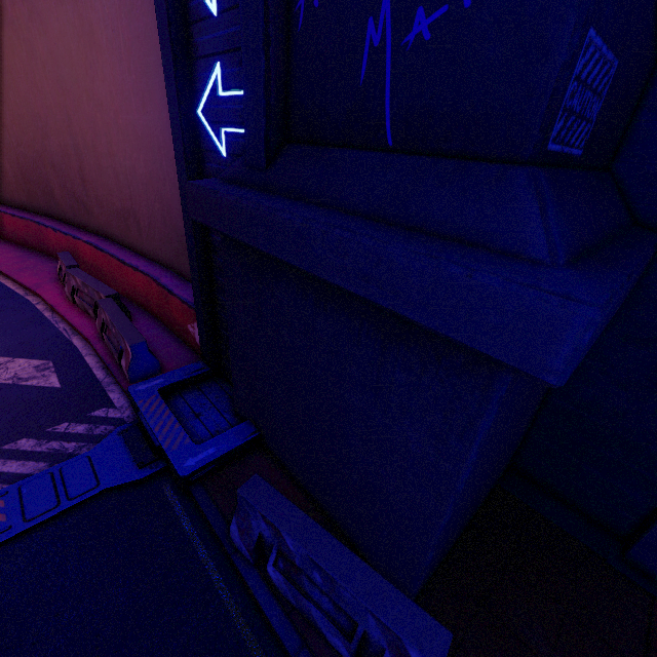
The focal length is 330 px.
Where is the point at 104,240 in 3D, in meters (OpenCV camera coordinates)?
(-7.22, -2.82, 10.57)

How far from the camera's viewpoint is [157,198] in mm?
7973

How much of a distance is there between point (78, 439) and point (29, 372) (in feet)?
8.82

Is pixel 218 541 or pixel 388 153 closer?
pixel 388 153

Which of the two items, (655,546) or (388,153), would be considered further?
(655,546)

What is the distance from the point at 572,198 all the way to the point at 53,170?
14.6m

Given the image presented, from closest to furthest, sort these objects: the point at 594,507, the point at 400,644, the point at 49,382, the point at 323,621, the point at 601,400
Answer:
the point at 400,644
the point at 323,621
the point at 601,400
the point at 594,507
the point at 49,382

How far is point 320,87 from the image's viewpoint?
309cm

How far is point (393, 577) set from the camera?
3.79m

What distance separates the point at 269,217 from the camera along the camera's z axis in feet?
10.0

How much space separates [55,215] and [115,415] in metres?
10.5

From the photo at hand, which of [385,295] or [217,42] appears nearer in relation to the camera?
[385,295]

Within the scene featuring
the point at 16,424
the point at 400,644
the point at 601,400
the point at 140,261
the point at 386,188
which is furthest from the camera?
the point at 140,261

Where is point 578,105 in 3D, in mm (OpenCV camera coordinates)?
(1669, -1491, 2193)

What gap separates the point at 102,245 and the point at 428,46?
35.9ft

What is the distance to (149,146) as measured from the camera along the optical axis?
7.42m

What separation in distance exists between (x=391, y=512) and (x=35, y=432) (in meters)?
6.08

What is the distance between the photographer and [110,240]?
10617 mm

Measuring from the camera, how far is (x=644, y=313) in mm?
3740

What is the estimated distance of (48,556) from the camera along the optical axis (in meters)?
4.04

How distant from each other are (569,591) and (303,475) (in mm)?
3529

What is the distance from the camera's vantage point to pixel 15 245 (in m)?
13.2

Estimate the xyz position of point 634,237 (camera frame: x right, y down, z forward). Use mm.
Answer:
(2733, -810, 2930)
